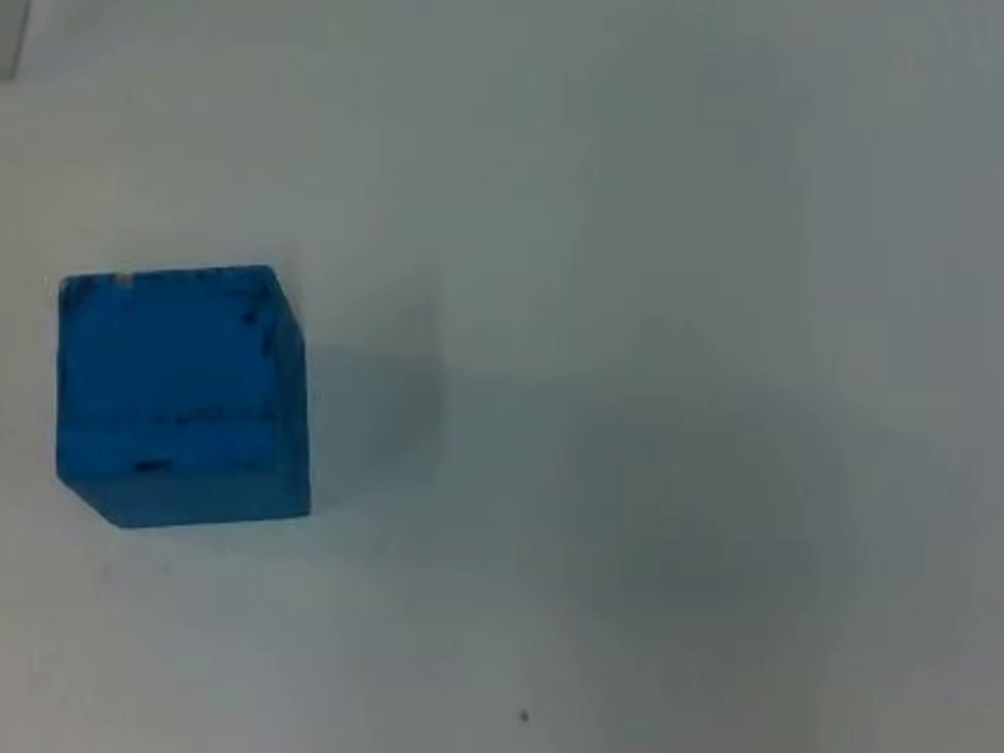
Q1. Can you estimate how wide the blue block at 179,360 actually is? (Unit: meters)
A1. 0.060 meters

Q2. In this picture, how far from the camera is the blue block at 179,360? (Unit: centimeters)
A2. 32.8 centimeters

